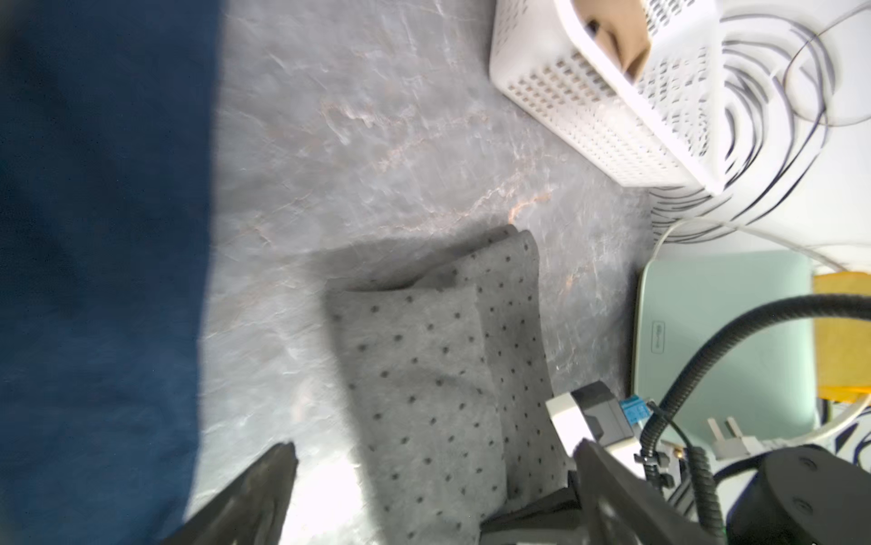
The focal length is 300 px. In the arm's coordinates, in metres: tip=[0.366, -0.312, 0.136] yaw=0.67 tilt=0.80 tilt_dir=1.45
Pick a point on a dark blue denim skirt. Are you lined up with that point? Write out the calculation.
Dark blue denim skirt: at (94, 237)
Spot straight below the gripper: (319, 368)
Error right in the picture ≈ -0.100 m
Error up in the picture ≈ 0.068 m
Picture right, in the arm's axes = (cos(yaw), sin(yaw)) = (cos(0.67), sin(0.67)) = (0.784, 0.621)
Picture up, in the arm's axes = (-sin(yaw), cos(yaw)) = (-0.621, 0.784)
Move = error right × picture right + error up × picture up = -0.100 × (0.784, 0.621) + 0.068 × (-0.621, 0.784) = (-0.121, -0.009) m
Target = tip + move = (0.366, -0.312) + (-0.121, -0.009) = (0.245, -0.321) m
Length of the move = √((-0.121)² + (-0.009)²) = 0.121 m
Lined up (within 0.02 m)? 0.121 ≥ 0.02, so no
